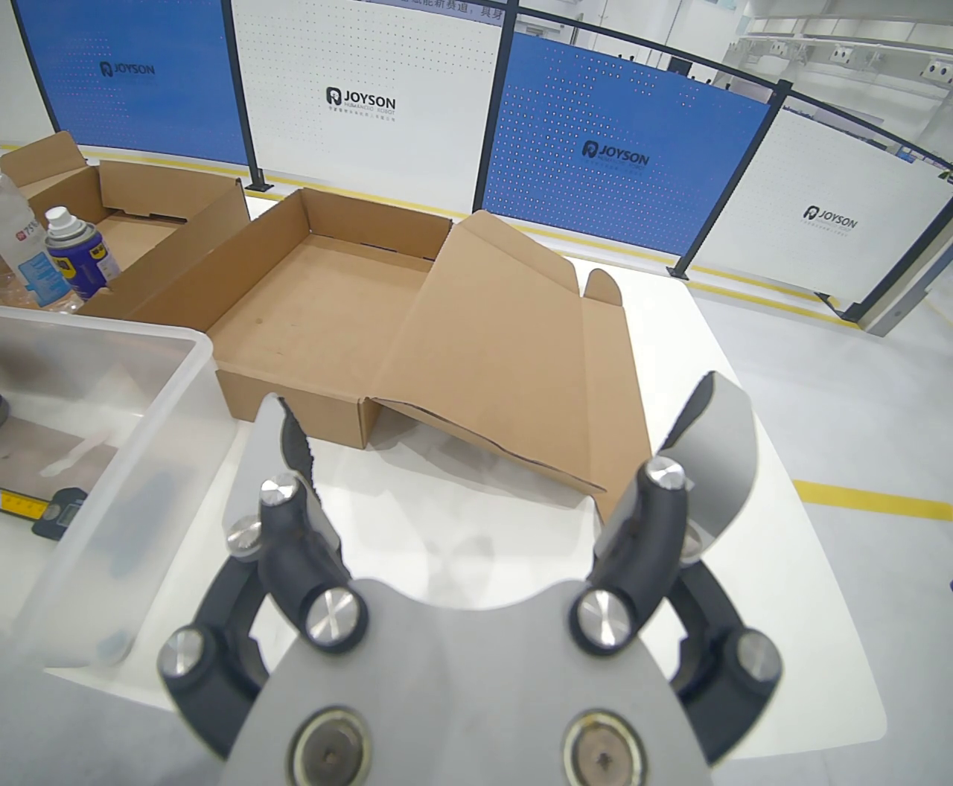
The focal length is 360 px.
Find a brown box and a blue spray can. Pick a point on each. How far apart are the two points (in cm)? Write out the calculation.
Brown box: pixel (325, 304), depth: about 41.6 cm
Blue spray can: pixel (87, 263), depth: about 29.3 cm
Gap across the image: about 17.4 cm
Depth gap = 41.6 - 29.3 = 12.3 cm
Total distance = sqrt(gap across the image^2 + depth gap^2) = sqrt(17.4^2 + 12.3^2) = 21.3 cm
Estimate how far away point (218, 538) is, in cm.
24.0
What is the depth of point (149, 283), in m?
0.34
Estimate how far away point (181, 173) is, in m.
0.44
